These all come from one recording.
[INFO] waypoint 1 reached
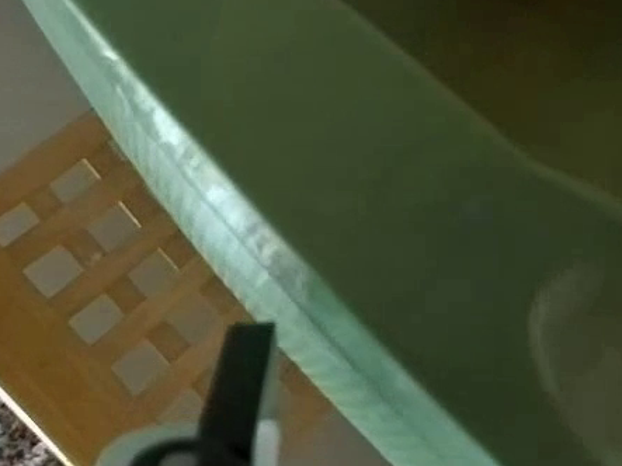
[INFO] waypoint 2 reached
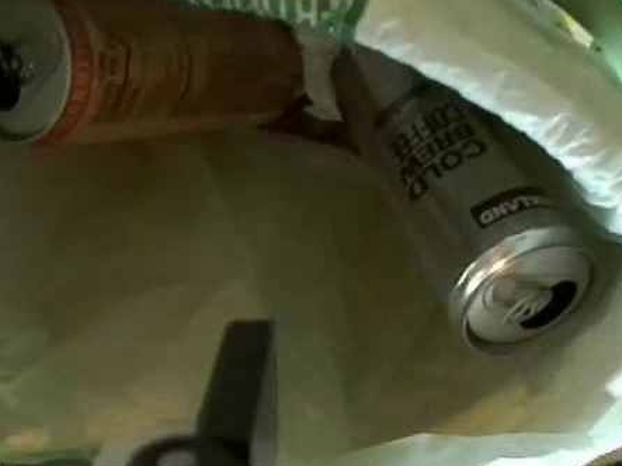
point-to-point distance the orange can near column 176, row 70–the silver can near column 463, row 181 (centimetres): 12
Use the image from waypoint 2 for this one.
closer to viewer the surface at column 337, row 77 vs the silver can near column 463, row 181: silver can near column 463, row 181
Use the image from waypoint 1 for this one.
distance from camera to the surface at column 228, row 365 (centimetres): 14
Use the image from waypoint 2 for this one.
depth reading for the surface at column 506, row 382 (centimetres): 36
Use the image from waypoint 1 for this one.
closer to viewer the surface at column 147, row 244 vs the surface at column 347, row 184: surface at column 347, row 184
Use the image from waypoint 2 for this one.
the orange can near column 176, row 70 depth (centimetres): 38
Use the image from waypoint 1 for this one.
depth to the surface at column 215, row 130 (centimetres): 16
